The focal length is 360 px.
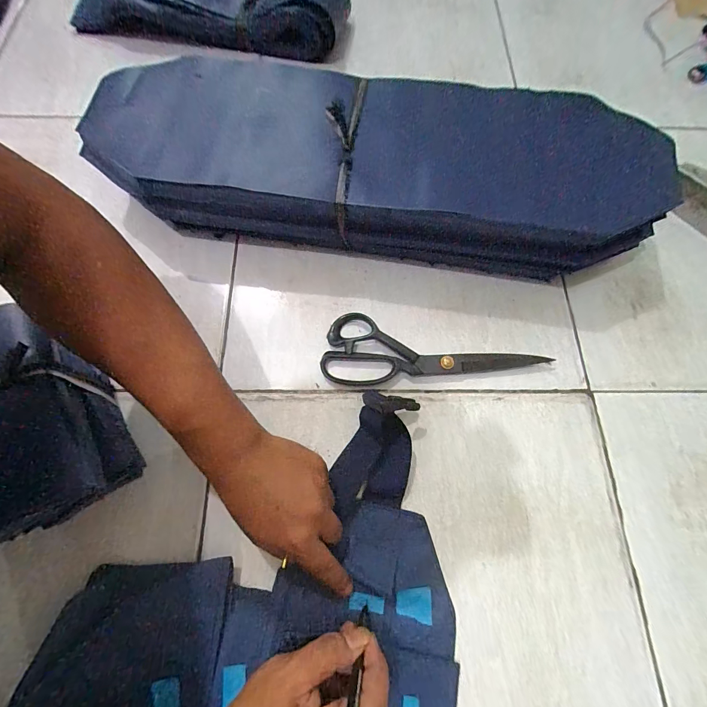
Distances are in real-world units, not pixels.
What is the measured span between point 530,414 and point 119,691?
43.2 centimetres

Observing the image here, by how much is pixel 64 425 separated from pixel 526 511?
41.7 centimetres

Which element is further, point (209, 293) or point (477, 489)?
point (209, 293)

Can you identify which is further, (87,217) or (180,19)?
(180,19)

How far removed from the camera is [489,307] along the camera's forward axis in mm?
416

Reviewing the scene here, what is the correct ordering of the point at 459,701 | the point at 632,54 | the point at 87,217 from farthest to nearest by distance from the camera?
the point at 632,54, the point at 459,701, the point at 87,217

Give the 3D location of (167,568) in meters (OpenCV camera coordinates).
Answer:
(-0.163, 0.189, 0.314)

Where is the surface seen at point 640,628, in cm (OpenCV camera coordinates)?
(25.2, 24.2, 31.4)

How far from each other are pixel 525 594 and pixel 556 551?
0.160 ft

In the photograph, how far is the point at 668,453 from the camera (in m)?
0.37

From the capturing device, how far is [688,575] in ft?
1.09

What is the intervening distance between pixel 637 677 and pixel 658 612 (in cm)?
5.6

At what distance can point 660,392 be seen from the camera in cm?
38.8

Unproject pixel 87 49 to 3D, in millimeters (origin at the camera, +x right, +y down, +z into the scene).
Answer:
(-401, -457, 538)

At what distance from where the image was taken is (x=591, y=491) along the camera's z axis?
1.153 ft

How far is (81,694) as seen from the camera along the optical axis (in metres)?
0.27

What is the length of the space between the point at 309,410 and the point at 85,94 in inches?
22.32

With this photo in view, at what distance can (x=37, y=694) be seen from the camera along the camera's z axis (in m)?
0.26

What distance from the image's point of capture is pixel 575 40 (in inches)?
23.92

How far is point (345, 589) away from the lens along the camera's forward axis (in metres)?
0.31

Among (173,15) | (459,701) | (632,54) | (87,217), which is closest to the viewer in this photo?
(87,217)

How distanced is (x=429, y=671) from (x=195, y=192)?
0.48 m

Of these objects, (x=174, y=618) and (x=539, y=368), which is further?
(x=539, y=368)
